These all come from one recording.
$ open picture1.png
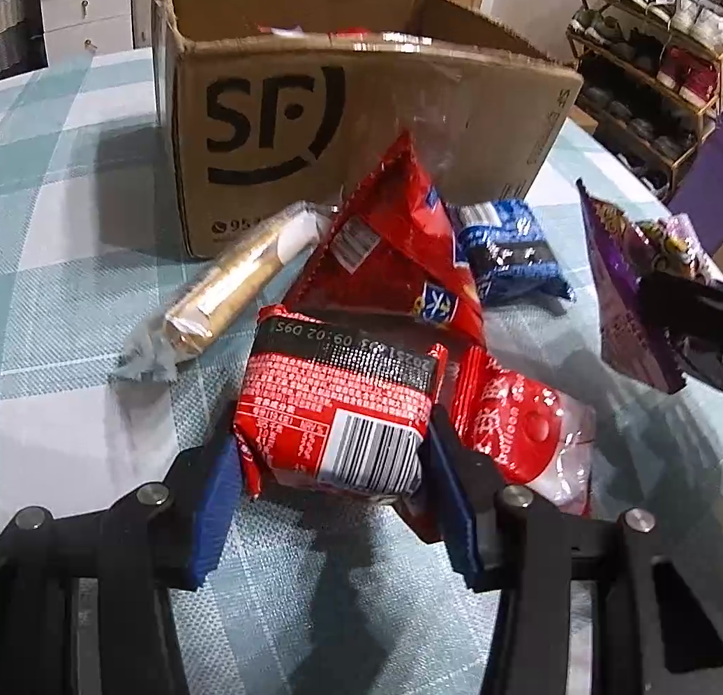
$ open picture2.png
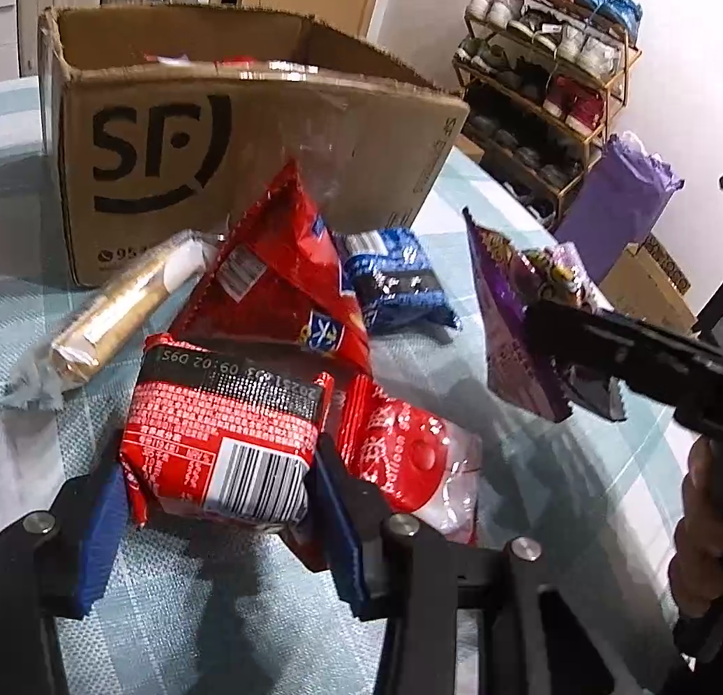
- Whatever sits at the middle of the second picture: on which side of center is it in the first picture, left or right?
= right
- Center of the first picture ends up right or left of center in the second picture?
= left
